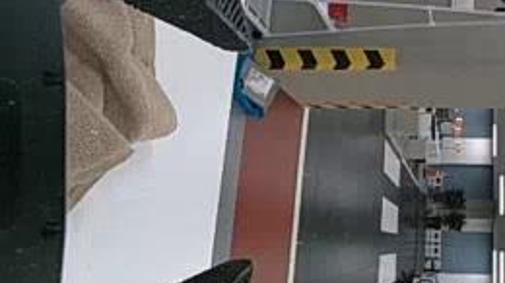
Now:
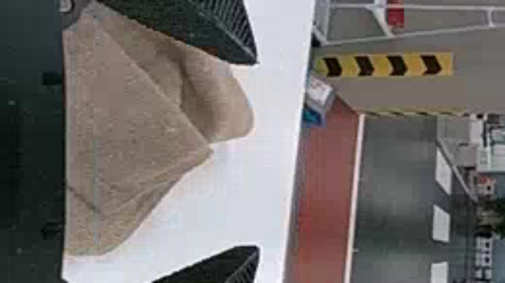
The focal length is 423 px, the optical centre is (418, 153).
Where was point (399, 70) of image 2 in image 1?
[342, 64]
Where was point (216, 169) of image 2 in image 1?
[141, 165]
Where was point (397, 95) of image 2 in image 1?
[341, 89]
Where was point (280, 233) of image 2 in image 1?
[209, 230]
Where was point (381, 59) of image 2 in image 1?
[325, 52]
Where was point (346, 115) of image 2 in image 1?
[290, 108]
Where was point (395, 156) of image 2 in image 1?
[341, 149]
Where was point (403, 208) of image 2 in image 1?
[349, 201]
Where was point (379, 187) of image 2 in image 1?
[325, 180]
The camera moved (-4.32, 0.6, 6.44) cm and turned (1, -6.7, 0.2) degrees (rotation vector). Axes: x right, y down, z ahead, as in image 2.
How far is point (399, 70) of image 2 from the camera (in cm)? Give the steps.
Same point in image 1: (342, 64)
Lens distortion: small
Without the rotation = (342, 64) rotated by (-1, 6.7, -0.2) degrees = (392, 73)
Disparity in x = 392 - 399 = -7 px, too small to triangulate
Estimated depth ≈ 232.3 cm
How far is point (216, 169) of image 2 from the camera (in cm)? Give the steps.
Same point in image 1: (141, 165)
Lens distortion: small
Without the rotation = (141, 165) rotated by (-1, 6.7, -0.2) degrees = (207, 172)
Disparity in x = 207 - 216 = -9 px, too small to triangulate
Estimated depth ≈ 42.0 cm
